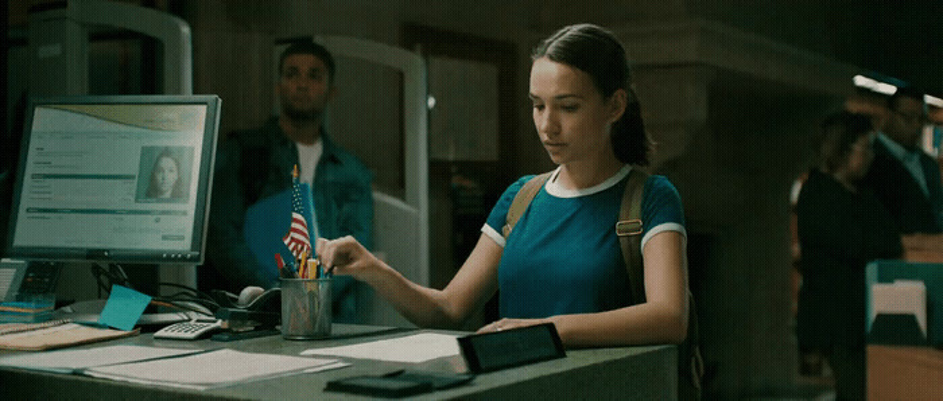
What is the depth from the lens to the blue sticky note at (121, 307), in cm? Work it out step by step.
Edges: (132, 288), (115, 329)
Physical size across the line of sight ≈ 6.7 cm
Size in pixels = √((132 − 115)² + (329 − 288)²) = 44 px
Focal length ≈ 1020 px
Distance = focal length × physical size / size in pixels = 1020 × 6.7 / 44 = 155.3 cm
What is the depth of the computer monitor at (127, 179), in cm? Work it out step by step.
Edges: (15, 179), (212, 179)
Physical size across the line of sight ≈ 33.3 cm
Size in pixels = 212 − 15 = 197 px
Distance = focal length × physical size / size in pixels = 1020 × 33.3 / 197 = 172.4 cm
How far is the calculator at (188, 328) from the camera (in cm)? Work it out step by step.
Edges: (154, 332), (222, 328)
Physical size across the line of sight ≈ 9.9 cm
Size in pixels = √((222 − 154)² + (332 − 328)²) = 68 px
Distance = focal length × physical size / size in pixels = 1020 × 9.9 / 68 = 148.5 cm
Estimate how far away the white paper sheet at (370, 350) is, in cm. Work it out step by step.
Edges: (312, 355), (456, 334)
Physical size across the line of sight ≈ 19.0 cm
Size in pixels = √((456 − 312)² + (355 − 334)²) = 146 px
Distance = focal length × physical size / size in pixels = 1020 × 19.0 / 146 = 132.7 cm
